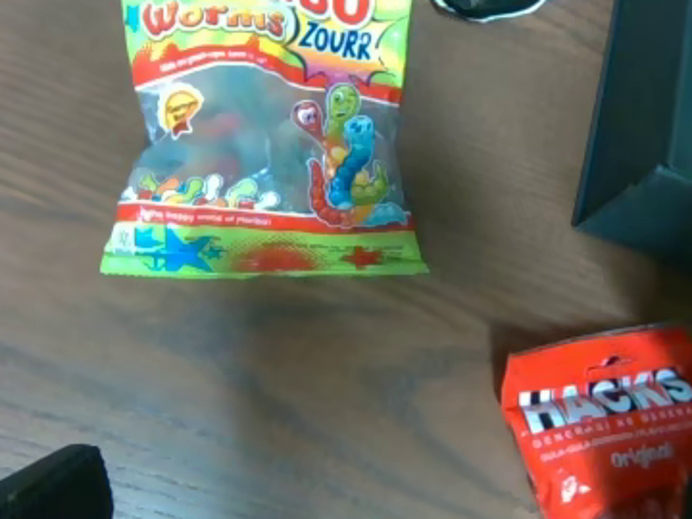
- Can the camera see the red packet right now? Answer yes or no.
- yes
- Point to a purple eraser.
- not in this picture
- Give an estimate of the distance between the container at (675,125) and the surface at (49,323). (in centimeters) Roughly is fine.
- 28 cm
